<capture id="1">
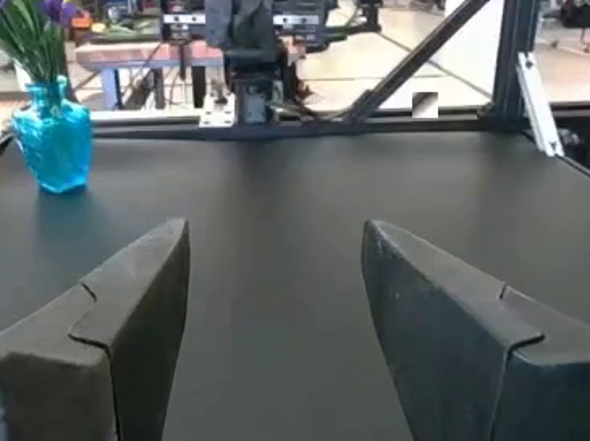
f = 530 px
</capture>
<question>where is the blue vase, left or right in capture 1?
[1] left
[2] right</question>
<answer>1</answer>
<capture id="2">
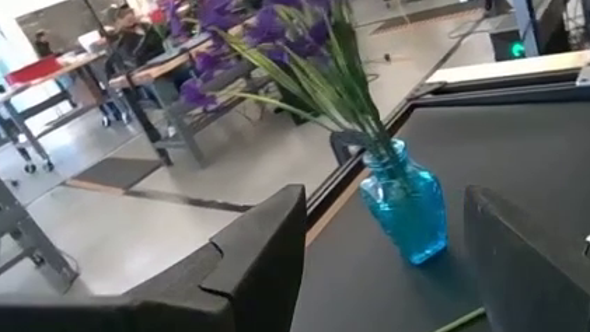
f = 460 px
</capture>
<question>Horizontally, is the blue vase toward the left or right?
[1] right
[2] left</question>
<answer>1</answer>
